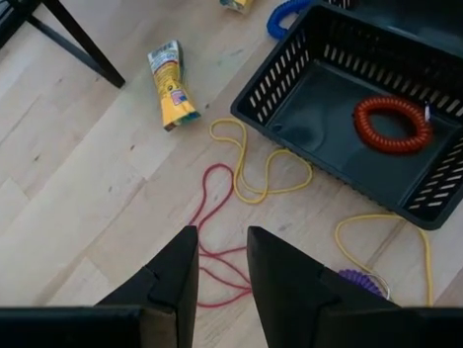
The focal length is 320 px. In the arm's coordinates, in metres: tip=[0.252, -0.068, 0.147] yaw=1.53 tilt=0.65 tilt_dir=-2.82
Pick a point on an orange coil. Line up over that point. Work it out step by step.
Orange coil: at (400, 146)
Going straight down, the gripper lands at: (257, 253)
Offset right in the image ≈ 0.111 m
Offset up in the image ≈ 0.077 m
Image right, in the arm's axes = (cos(yaw), sin(yaw)) = (cos(1.53), sin(1.53)) = (0.041, 0.999)
Image up, in the arm's axes = (-sin(yaw), cos(yaw)) = (-0.999, 0.041)
Move = offset right · image right + offset up · image up = 0.111 · (0.041, 0.999) + 0.077 · (-0.999, 0.041) = (-0.072, 0.114) m
Target = tip + move = (0.252, -0.068) + (-0.072, 0.114) = (0.180, 0.046) m
Length of the move = √((-0.072)² + 0.114²) = 0.135 m
Lined up before the move (within 0.02 m)? 0.135 ≥ 0.02, so no
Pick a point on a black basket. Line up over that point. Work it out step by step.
Black basket: at (341, 60)
Going straight down, the gripper lands at: (257, 253)
Offset right in the image ≈ 0.080 m
Offset up in the image ≈ 0.158 m
Image right, in the arm's axes = (cos(yaw), sin(yaw)) = (cos(1.53), sin(1.53)) = (0.041, 0.999)
Image up, in the arm's axes = (-sin(yaw), cos(yaw)) = (-0.999, 0.041)
Move = offset right · image right + offset up · image up = 0.080 · (0.041, 0.999) + 0.158 · (-0.999, 0.041) = (-0.155, 0.086) m
Target = tip + move = (0.252, -0.068) + (-0.155, 0.086) = (0.097, 0.018) m
Length of the move = √((-0.155)² + 0.086²) = 0.177 m
Lined up before the move (within 0.02 m)? 0.177 ≥ 0.02, so no
